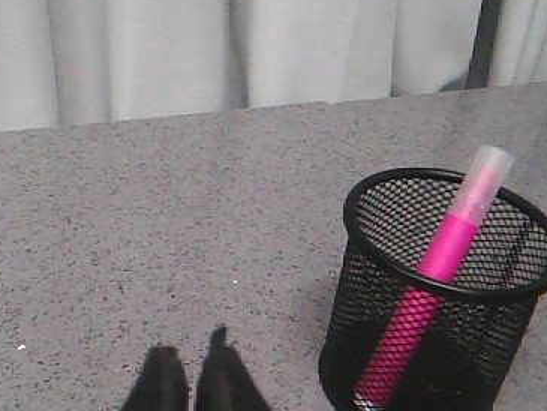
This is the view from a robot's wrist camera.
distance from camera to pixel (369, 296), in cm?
Approximately 31.6cm.
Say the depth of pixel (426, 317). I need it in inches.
11.8in, roughly.
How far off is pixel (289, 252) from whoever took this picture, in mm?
About 449mm.
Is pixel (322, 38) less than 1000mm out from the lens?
Yes
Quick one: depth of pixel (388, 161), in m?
It's about 0.555m away.
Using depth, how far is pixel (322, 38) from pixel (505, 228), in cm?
Estimated: 29.2cm.
